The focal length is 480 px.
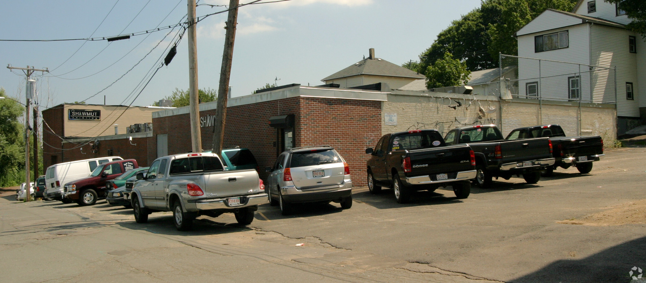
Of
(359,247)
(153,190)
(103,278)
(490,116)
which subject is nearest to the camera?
(103,278)

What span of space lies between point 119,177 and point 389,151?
38.4 feet

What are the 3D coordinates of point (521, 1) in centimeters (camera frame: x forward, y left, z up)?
(4309, -1788, 1256)

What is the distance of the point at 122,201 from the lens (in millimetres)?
17422

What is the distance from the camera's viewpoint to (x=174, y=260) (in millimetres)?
7680

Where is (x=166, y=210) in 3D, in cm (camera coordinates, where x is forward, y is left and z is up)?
(1153, 377, -166)

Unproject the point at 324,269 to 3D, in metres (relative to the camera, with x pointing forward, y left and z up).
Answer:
(6.75, -0.02, -1.80)

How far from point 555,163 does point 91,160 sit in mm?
21329

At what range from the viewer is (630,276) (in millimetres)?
5340

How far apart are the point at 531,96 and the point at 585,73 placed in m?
8.74

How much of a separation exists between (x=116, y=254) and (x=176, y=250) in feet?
3.30

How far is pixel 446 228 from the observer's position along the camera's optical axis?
911 cm

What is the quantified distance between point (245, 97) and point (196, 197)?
10.1m

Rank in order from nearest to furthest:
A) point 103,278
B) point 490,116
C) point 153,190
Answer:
point 103,278
point 153,190
point 490,116

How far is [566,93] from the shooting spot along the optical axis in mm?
30156

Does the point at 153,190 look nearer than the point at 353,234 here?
No

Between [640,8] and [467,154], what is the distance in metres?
24.7

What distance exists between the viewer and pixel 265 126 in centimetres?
1878

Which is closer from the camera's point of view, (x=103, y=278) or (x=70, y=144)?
(x=103, y=278)

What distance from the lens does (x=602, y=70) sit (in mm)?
31156

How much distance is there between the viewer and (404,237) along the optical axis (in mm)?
8656

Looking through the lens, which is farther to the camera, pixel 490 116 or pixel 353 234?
pixel 490 116

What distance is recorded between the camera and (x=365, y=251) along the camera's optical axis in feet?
25.8
